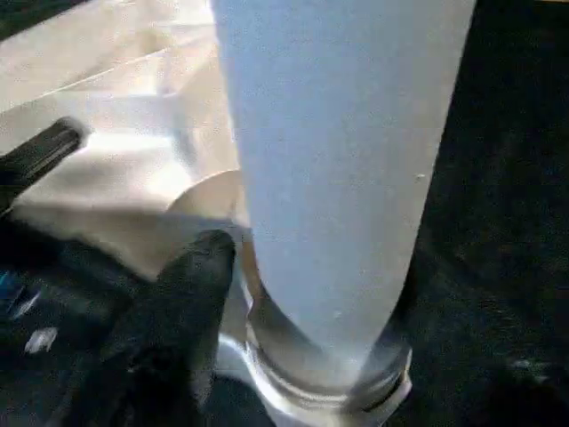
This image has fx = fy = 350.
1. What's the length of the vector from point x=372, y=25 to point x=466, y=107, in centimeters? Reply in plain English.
The estimated distance from point x=466, y=107 to point x=372, y=25 is 34.4 centimeters.
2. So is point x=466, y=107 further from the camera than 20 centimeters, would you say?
yes
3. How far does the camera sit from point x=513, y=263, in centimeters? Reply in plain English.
The camera is separated from point x=513, y=263 by 20.6 centimeters.
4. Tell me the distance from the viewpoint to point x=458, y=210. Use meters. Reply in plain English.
Looking through the camera, point x=458, y=210 is about 0.241 meters away.
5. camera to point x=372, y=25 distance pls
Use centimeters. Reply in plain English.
The distance between the lens and point x=372, y=25 is 4.0 centimeters.
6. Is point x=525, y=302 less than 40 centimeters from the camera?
yes
